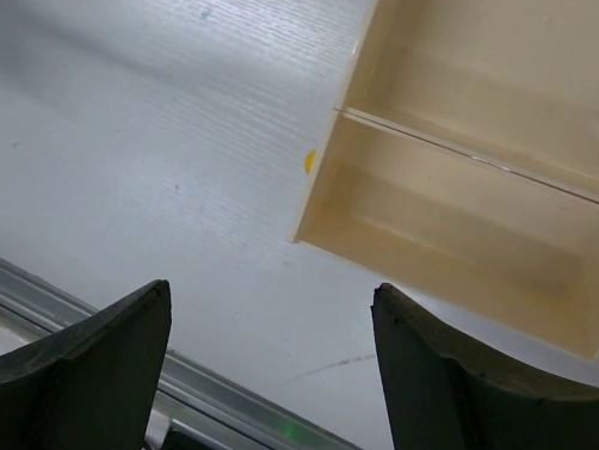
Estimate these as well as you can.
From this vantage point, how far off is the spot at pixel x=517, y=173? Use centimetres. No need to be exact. Approximately 22 cm.
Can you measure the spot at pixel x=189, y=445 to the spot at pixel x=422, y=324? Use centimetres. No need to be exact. Approximately 37 cm.
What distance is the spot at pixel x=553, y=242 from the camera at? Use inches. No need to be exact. Approximately 11 in.
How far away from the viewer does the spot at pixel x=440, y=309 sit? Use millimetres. Approximately 319 mm.
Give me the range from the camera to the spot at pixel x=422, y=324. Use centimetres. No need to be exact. Approximately 11 cm.
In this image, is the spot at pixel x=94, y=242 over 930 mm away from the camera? No.
